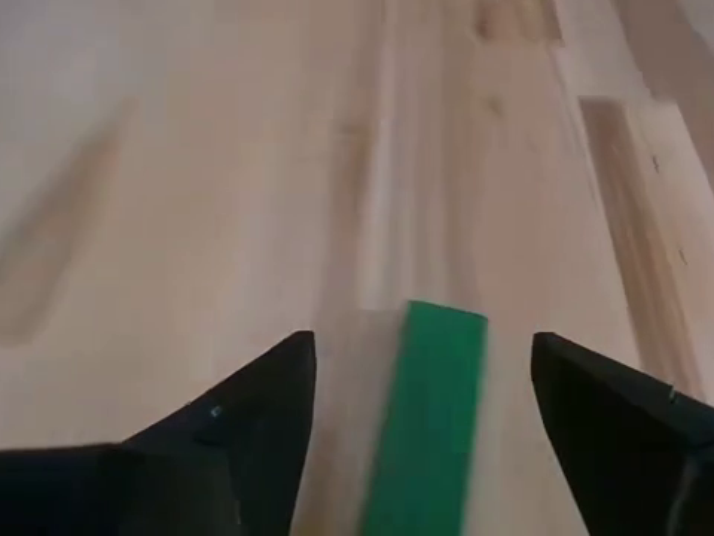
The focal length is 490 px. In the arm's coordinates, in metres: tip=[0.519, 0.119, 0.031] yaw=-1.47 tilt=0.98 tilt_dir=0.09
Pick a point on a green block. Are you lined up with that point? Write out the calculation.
Green block: at (426, 445)
Spot straight below the gripper: (431, 385)
Offset right in the image ≈ -0.003 m
Offset up in the image ≈ -0.016 m
Image right, in the arm's axes = (cos(yaw), sin(yaw)) = (cos(-1.47), sin(-1.47)) = (0.101, -0.995)
Image up, in the arm's axes = (-sin(yaw), cos(yaw)) = (0.995, 0.101)
Move = offset right × image right + offset up × image up = -0.003 × (0.101, -0.995) + (-0.016) × (0.995, 0.101) = (-0.016, 0.001) m
New position = tip + move = (0.519, 0.119) + (-0.016, 0.001) = (0.503, 0.120) m
Distance to move = √((-0.016)² + 0.001²) = 0.016 m
Lined up (within 0.02 m)? 0.016 < 0.02, so yes
